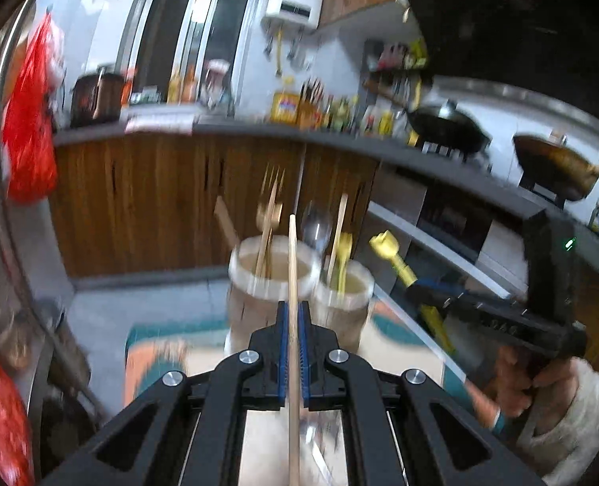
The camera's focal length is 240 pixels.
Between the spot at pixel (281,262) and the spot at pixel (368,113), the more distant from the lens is the spot at pixel (368,113).
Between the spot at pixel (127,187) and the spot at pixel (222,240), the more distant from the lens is the spot at pixel (222,240).
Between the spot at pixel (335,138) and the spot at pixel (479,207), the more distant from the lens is the spot at pixel (335,138).
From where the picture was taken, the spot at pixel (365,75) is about 1252 millimetres away.
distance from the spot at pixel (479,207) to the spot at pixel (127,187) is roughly 1156 millimetres
